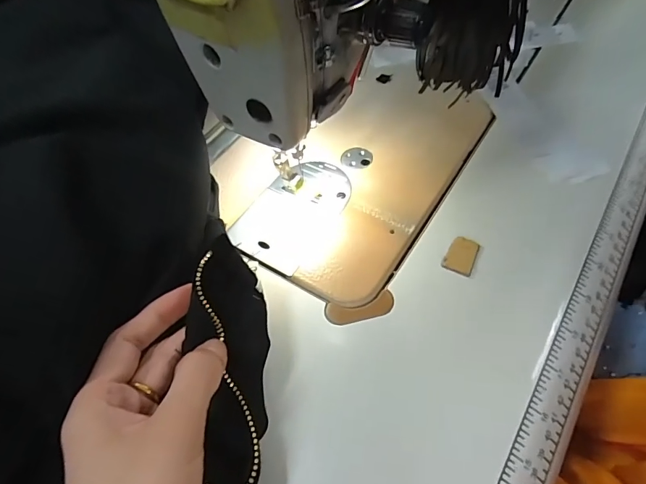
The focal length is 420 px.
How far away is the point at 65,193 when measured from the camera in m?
0.23

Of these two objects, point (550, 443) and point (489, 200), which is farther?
point (489, 200)

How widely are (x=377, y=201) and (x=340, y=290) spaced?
0.250 feet

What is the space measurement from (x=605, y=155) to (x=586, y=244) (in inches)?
3.20

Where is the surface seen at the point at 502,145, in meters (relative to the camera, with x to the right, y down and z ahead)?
(0.136, -0.073, 0.314)

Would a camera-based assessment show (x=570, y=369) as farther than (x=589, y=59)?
No

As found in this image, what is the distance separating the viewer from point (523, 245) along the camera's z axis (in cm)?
26.2

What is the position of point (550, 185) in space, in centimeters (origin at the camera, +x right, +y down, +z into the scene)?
(15.6, -3.9, 28.5)

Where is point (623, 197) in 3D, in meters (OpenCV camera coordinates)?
(0.201, -0.030, 0.278)

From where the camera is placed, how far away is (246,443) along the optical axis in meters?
0.19

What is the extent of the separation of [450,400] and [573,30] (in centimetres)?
36.5

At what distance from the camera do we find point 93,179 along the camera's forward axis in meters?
0.24

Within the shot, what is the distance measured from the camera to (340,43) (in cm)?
20.9

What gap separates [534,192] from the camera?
284 mm

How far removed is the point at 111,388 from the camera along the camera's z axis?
18.2 cm

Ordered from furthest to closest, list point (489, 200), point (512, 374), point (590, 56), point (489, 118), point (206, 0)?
1. point (590, 56)
2. point (489, 118)
3. point (489, 200)
4. point (512, 374)
5. point (206, 0)

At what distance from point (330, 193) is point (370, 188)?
0.098ft

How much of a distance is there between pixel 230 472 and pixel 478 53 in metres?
0.26

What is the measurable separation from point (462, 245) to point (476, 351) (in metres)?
0.07

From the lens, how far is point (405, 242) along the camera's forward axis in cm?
27.7

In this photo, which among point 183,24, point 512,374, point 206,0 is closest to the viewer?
point 206,0

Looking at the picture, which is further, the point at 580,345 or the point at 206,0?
the point at 580,345

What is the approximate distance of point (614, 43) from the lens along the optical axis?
374 millimetres
